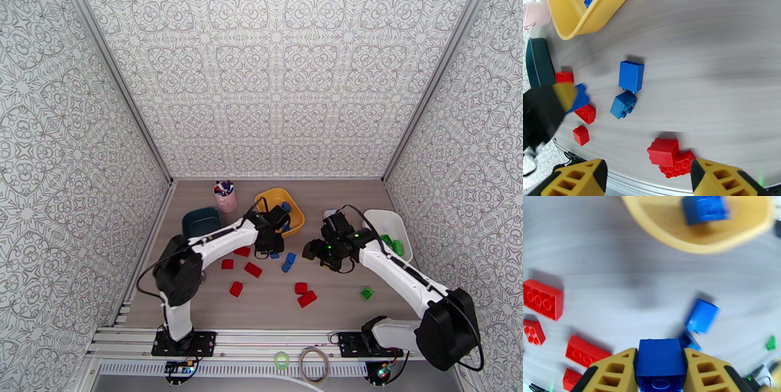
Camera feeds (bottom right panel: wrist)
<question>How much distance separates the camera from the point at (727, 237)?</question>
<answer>8.7 centimetres</answer>
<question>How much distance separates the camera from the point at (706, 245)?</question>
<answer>8.2 centimetres</answer>
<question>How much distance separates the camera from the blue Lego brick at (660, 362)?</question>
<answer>8.0 centimetres</answer>
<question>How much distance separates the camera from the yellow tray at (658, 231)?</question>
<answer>7.2 centimetres</answer>
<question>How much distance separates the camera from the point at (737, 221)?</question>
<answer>12.3 centimetres</answer>
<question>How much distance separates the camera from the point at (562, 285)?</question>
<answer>12.8 centimetres</answer>
